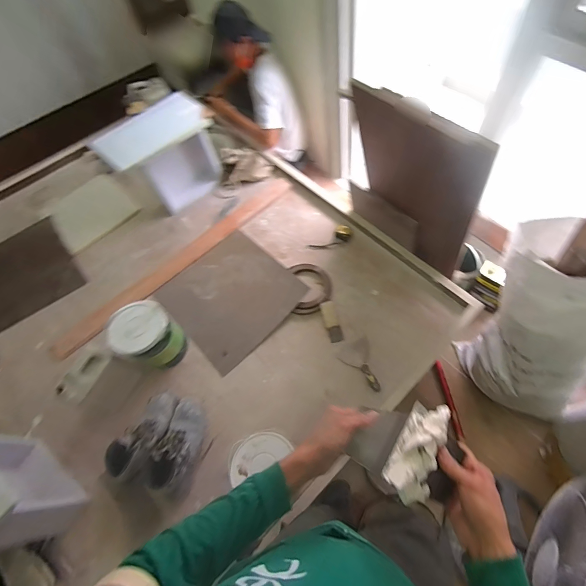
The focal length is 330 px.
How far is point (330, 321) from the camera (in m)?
1.27
